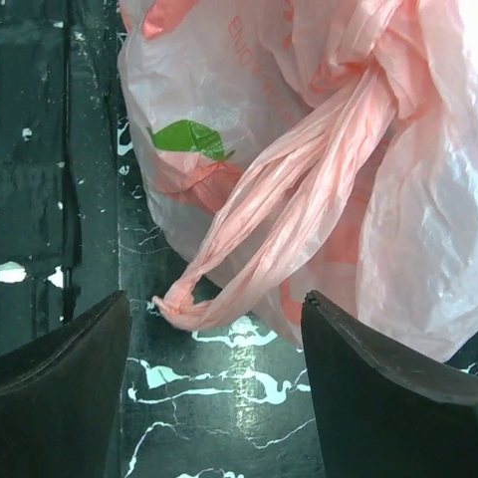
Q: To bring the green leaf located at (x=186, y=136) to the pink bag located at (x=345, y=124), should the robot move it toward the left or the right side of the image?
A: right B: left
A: A
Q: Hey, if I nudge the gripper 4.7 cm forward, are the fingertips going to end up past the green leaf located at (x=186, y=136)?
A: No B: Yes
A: A
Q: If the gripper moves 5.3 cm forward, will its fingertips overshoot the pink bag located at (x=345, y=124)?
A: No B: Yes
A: B
